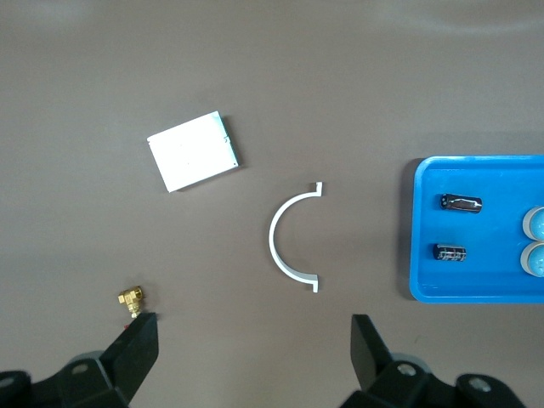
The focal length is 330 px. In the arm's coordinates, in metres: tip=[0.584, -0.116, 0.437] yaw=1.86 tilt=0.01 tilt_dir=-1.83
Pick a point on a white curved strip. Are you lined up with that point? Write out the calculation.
White curved strip: pixel (304, 278)
Going straight down, the gripper lands at: (271, 223)
Gap right in the image ≈ 0.058 m
Gap up in the image ≈ -0.103 m
Image right, in the arm's axes = (cos(yaw), sin(yaw)) = (cos(1.86), sin(1.86)) = (-0.285, 0.958)
Image up, in the arm's axes = (-sin(yaw), cos(yaw)) = (-0.958, -0.285)
Move = gap right · image right + gap up · image up = 0.058 · (-0.285, 0.958) + (-0.103) · (-0.958, -0.285) = (0.082, 0.085) m
Goal = tip + move = (0.584, -0.116) + (0.082, 0.085) = (0.666, -0.031) m
Length of the move = √(0.082² + 0.085²) = 0.118 m
Lined up (within 0.02 m)? 0.118 ≥ 0.02, so no
